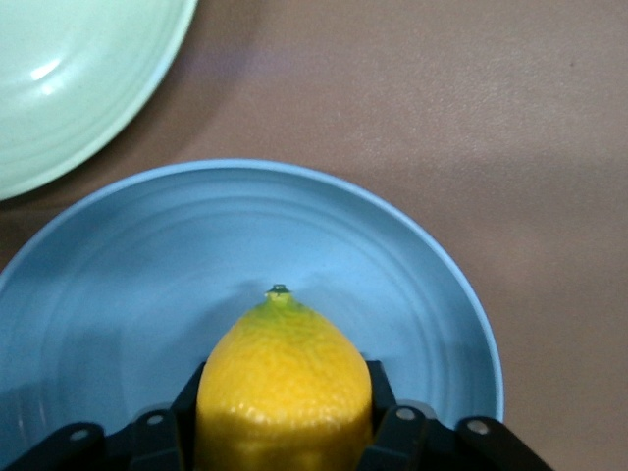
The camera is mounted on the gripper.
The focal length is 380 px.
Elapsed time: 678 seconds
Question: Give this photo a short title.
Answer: Gripper with a lemon over a plate

Question: Which one is deeper in the image, the blue plate located at (392, 265) or the lemon located at (283, 388)?
Answer: the blue plate

Question: What's the range from the camera to the spot at pixel (270, 297)?
Answer: around 13.5 cm

Question: What's the camera depth reading for the spot at pixel (173, 149)?
Answer: around 14.5 cm

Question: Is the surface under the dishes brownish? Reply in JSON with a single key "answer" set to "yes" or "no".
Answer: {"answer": "yes"}

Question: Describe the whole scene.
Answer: A black gripper is around a yellow lemon with a greenish tip, at the bottom of the view. Behind the lemon is a round blue plate, and part of a pale green plate shows in the upper left corner. The surface underneath is plain and brownish.

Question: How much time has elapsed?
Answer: The elapsed time is 678 seconds.

